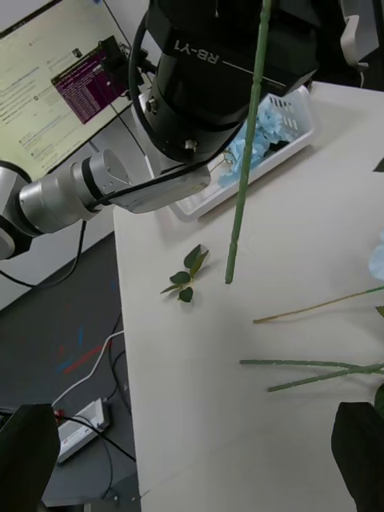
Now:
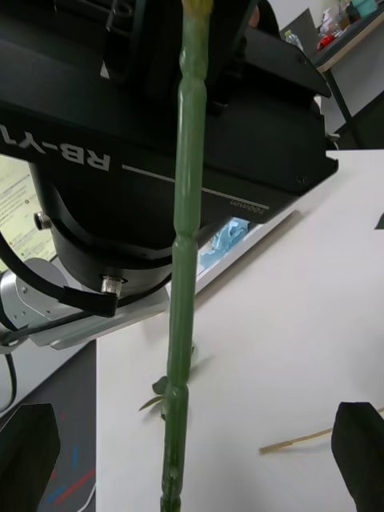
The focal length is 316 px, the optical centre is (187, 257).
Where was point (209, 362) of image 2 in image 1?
[219, 263]
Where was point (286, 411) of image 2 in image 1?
[276, 298]
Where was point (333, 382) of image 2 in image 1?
[313, 281]
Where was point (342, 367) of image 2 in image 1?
[322, 272]
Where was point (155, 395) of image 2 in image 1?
[173, 284]
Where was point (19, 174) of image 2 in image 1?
[28, 65]
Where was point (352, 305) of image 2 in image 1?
[340, 229]
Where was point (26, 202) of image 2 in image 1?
[35, 98]
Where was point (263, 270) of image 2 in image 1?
[272, 195]
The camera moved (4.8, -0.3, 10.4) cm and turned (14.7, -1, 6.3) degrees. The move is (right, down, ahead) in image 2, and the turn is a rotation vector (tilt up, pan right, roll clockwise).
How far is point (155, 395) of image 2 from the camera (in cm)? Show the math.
Same point in image 1: (173, 284)
Lens distortion: small
With the camera's turn undone = (173, 284) rotated by (-14.7, 1, -6.3) degrees = (186, 370)
Shift in x = 186 - 155 = 31 px
Pixels from centre = 186 - 187 = -1 px
Depth = (focal length * move right - pixels from centre * move ahead) / shift = (316 * 4.8 - (-1) * 10.4) / 31 = (1516.8 - (-10.4)) / 31 = 1527.2 / 31 = 49.3 cm
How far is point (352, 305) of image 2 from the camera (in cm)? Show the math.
Same point in image 1: (340, 229)
Lens distortion: small
With the camera's turn undone = (340, 229) rotated by (-14.7, 1, -6.3) degrees = (348, 293)
Shift in y = 293 - 305 = -12 px
Pixels from centre = 293 - 257 = 36 px
Depth = (focal length * move down - pixels from centre * move ahead) / shift = (316 * (-0.3) - 36 * 10.4) / (-12) = (-94.8 - 374.4) / (-12) = -469.2 / (-12) = 39.1 cm
